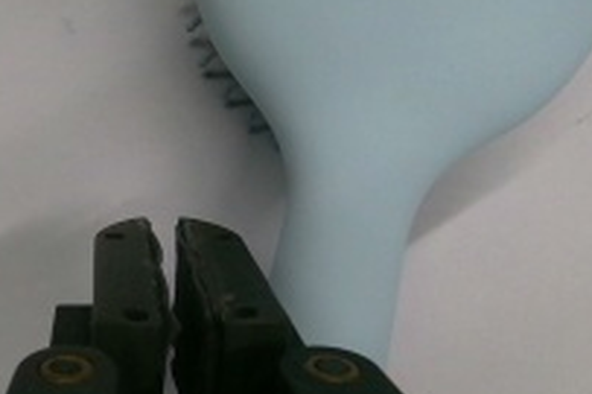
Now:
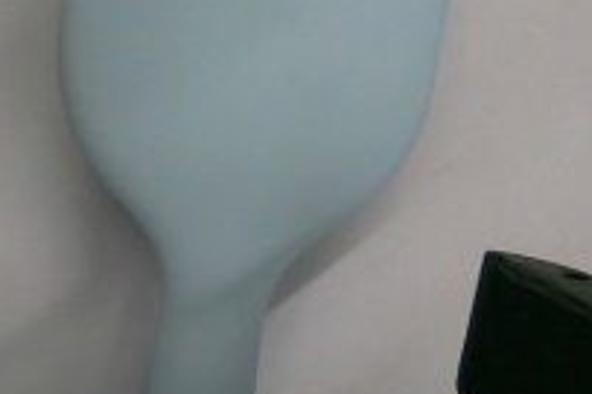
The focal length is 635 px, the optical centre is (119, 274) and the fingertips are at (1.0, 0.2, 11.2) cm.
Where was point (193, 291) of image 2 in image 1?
[338, 185]
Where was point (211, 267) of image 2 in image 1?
[361, 161]
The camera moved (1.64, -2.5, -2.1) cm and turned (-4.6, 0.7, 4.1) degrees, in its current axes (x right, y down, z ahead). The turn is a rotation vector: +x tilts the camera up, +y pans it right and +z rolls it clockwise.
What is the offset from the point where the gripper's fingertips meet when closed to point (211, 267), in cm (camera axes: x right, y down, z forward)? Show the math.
Same point in image 1: (361, 161)
Lens distortion: small
With the camera's turn undone = (361, 161) rotated by (4.6, -0.7, -4.1) degrees = (346, 91)
Parallax in y = 91 − 267 = -176 px
Pixels from centre = 91 − 274 = -183 px
Depth = (focal length × move down − pixels from centre × move ahead) ÷ parallax = (635 × (-2.5) − (-183) × (-2.1)) ÷ (-176) = (-1587.5 − 384.3) ÷ (-176) = -1971.8 ÷ (-176) = 11.2 cm
Right of the camera = (x − centre x) × depth ÷ focal length = (211 − 119) × 11.2 ÷ 635 = 1.6 cm
Down from the camera = (y − centre y) × depth ÷ focal length = (267 − 274) × 11.2 ÷ 635 = -0.1 cm
From the fingertips = (right, down, depth) − fingertips = (1.6, -0.1, 11.2) − (1.0, 0.2, 11.2) = (0.6, -0.3, 0.0) cm
Would closing now pinch that exact spot? yes
